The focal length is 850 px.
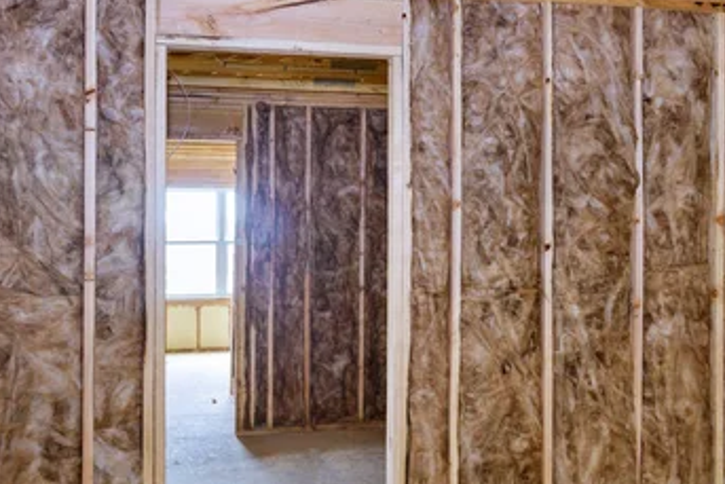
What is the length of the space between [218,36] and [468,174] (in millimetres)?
1230

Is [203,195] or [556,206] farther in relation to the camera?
[203,195]

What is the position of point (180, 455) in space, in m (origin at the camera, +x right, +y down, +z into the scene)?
(-1.29, 1.52, 6.09)

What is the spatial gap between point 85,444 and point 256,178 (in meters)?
3.72

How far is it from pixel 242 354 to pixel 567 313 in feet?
12.1

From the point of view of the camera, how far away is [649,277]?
397 cm

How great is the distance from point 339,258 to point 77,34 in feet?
12.4

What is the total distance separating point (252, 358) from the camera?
6.92 meters

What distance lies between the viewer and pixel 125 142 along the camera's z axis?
3562mm

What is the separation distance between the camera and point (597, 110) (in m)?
3.93

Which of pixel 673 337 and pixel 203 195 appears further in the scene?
pixel 203 195

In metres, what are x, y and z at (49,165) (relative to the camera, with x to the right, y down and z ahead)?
(-1.25, -0.30, 3.50)

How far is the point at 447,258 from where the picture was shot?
380cm

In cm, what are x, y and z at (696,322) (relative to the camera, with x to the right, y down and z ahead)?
(163, 39, 401)

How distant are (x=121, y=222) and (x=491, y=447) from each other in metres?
1.89

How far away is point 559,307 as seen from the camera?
3891 mm

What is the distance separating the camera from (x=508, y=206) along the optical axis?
3.86m

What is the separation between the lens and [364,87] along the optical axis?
6.78 m

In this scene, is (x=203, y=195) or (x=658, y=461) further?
(x=203, y=195)

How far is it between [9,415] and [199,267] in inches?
335

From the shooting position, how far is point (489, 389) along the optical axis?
3828 mm
